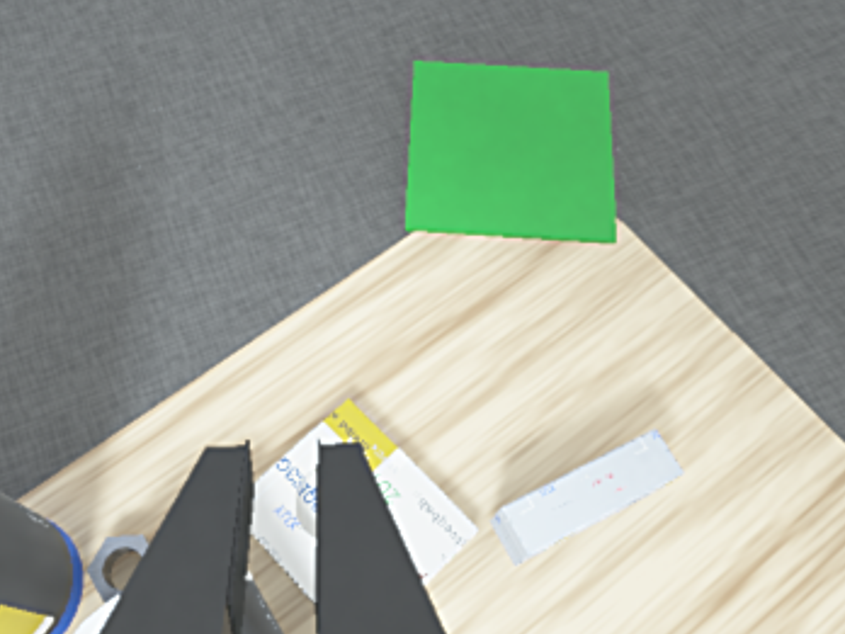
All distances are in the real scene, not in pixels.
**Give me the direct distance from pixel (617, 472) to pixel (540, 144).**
around 17.9cm

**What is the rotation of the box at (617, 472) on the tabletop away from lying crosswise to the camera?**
around 28°

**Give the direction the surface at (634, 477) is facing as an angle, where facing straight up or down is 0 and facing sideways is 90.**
around 0°

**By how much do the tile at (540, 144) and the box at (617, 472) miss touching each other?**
around 10.2cm

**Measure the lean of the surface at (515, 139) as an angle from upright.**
around 90°

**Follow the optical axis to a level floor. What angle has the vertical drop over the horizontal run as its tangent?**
around 65°

